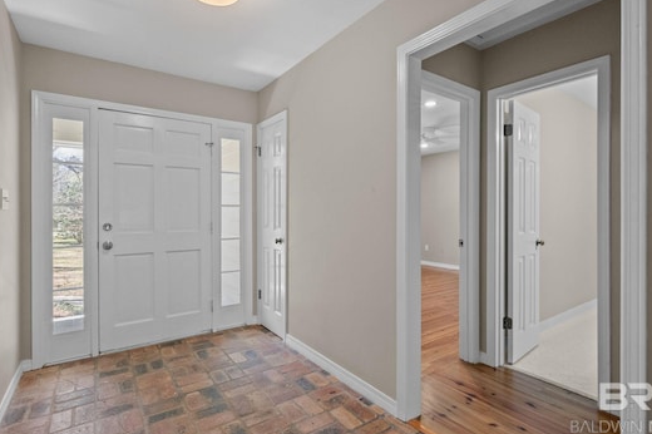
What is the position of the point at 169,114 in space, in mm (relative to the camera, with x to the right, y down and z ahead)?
(-1499, -985, 3281)

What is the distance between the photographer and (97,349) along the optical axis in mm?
3033

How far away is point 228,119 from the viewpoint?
11.9 feet

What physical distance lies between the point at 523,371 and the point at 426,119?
365 cm

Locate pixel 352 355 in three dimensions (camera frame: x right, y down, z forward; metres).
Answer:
(0.19, 0.97, 2.53)

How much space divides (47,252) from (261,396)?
2068mm

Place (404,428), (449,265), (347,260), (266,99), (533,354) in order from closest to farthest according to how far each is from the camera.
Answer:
(404,428) < (347,260) < (533,354) < (266,99) < (449,265)

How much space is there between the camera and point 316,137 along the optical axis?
2861 mm

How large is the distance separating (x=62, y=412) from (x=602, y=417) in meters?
3.32

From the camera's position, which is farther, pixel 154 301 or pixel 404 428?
pixel 154 301

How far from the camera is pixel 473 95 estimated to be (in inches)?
110

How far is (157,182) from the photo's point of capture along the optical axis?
3.25 metres

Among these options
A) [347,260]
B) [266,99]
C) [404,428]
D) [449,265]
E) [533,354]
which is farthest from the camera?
[449,265]

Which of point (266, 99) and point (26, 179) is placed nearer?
point (26, 179)

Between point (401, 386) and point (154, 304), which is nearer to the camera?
point (401, 386)

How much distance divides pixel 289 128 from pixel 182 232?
1.44 metres

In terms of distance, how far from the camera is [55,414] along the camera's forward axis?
2.19 m

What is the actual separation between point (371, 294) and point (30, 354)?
106 inches

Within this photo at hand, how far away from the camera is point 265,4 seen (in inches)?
85.8

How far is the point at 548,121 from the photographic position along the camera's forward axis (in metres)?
3.64

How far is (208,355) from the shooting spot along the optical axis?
3037mm

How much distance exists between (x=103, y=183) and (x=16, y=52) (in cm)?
111

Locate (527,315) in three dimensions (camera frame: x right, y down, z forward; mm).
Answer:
(1725, 837, 3055)
